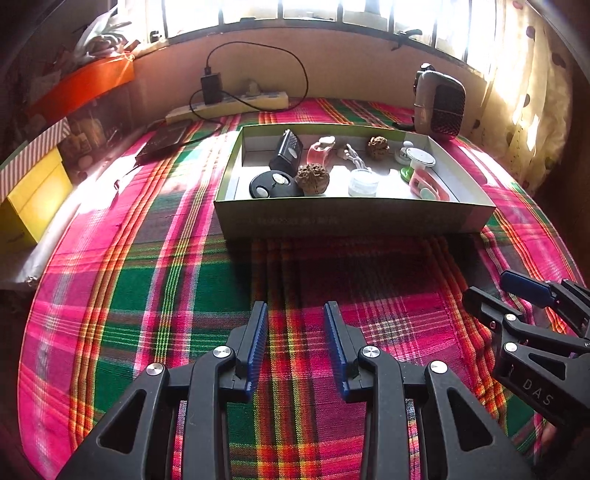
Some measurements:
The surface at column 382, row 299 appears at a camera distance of 5.3 in.
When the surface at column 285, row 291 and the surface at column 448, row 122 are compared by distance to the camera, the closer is the surface at column 285, row 291.
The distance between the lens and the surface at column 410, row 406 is 3.6 in.
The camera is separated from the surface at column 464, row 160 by 11.3 in.
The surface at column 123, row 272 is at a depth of 5.7 in.
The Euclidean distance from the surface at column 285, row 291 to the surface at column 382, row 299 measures 2.4 in.
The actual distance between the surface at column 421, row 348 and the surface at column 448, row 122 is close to 15.8 in.
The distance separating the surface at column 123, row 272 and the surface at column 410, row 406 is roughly 8.6 in.
